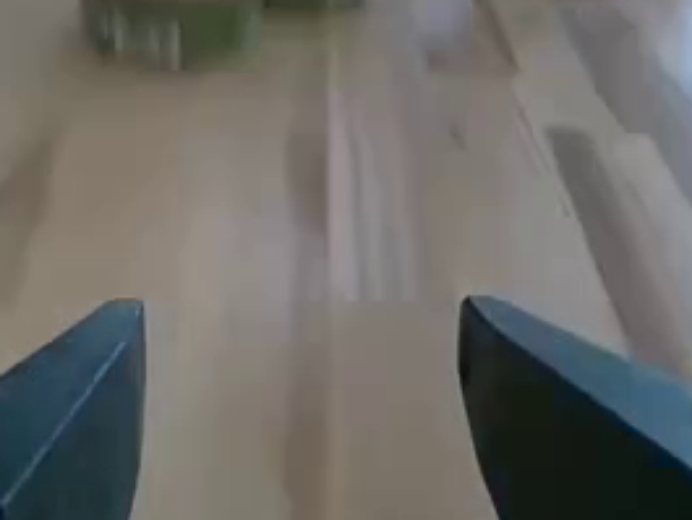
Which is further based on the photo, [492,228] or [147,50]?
[147,50]

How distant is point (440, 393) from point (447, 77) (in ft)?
0.607

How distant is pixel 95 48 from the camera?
0.367 meters

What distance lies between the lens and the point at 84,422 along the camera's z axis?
74 mm

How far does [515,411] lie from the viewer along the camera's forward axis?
9.4 cm

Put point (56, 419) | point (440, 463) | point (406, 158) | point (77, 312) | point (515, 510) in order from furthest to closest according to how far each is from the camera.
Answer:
point (406, 158) → point (77, 312) → point (440, 463) → point (515, 510) → point (56, 419)

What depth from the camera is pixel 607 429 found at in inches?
3.03

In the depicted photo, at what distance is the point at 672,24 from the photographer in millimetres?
454

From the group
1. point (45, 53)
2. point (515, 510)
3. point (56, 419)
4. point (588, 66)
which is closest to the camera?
point (56, 419)

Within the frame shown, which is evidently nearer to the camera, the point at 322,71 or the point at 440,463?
the point at 440,463

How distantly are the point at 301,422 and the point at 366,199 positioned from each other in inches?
4.06

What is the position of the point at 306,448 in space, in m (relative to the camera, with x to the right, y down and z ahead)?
(-0.011, 0.047, 0.221)

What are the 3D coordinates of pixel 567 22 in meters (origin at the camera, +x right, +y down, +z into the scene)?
(0.112, -0.122, 0.441)

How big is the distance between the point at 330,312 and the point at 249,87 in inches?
5.38

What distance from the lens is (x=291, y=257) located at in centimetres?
27.6

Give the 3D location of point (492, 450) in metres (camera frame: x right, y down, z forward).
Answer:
(0.016, 0.021, 0.100)

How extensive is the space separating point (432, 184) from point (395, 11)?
152mm

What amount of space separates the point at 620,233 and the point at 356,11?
0.189m

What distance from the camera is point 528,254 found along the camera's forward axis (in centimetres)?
29.2

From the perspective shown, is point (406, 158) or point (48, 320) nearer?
point (48, 320)

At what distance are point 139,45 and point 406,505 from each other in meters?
0.228

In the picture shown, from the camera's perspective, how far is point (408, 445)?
0.226m

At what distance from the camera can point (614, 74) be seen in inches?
15.83
